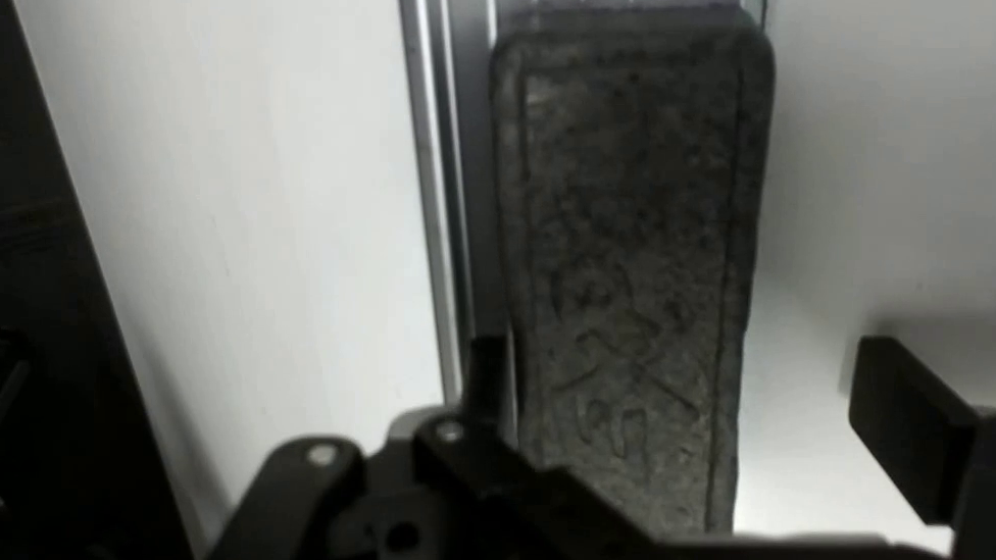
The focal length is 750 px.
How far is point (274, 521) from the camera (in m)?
0.096
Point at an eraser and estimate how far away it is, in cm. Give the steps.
Location: (632, 224)
Opposite edges: (505, 272), (750, 272)
Apparent span = 750 - 505 = 245 px
Real span: about 4.7 cm
Distance = focal length * real span / apparent span = 750 * 4.7 / 245 = 14.4 cm
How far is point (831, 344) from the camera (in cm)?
17.7
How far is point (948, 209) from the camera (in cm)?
14.8
